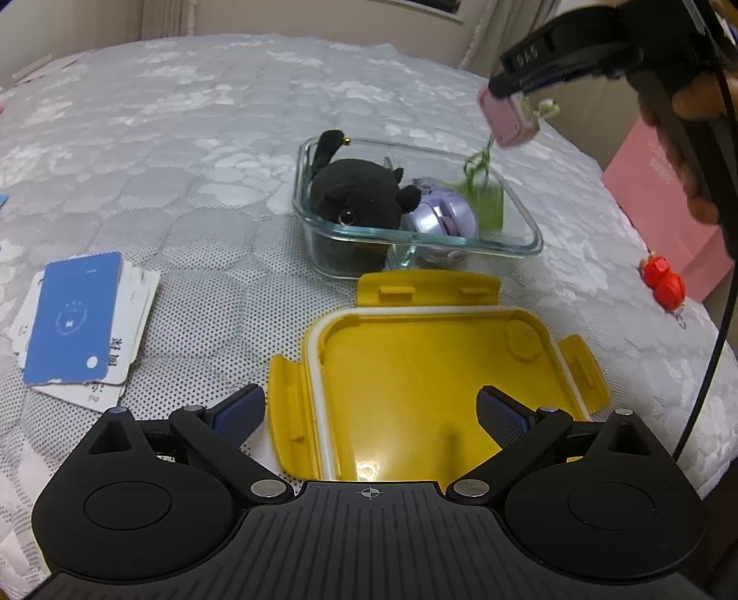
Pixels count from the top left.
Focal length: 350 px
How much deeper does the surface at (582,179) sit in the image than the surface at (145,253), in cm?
33.6
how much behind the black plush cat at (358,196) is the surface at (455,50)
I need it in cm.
137.5
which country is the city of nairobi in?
kenya
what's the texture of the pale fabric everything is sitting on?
quilted, with a honeycomb-like pattern
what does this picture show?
a gripper's view of a tabletop-like padded surface where a second gripper dangles a small pink item over a clear container of little objects.
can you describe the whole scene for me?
a robot gripper is looking over a pale quilted surface with a clear container and its yellow lid on it. the container holds a black plush toy, a shiny purple round thing and something green, while another dark gripper holds a small pink item above it. there's a stack of cards on the left and a small red item on the right.
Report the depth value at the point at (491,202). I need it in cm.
27.6
